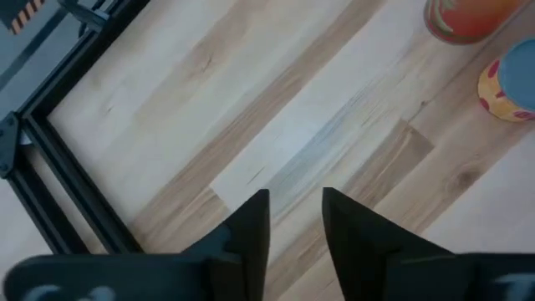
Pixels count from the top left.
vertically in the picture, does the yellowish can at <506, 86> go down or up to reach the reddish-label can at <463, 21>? up
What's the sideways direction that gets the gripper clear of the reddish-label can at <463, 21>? left
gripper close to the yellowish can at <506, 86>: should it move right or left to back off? left
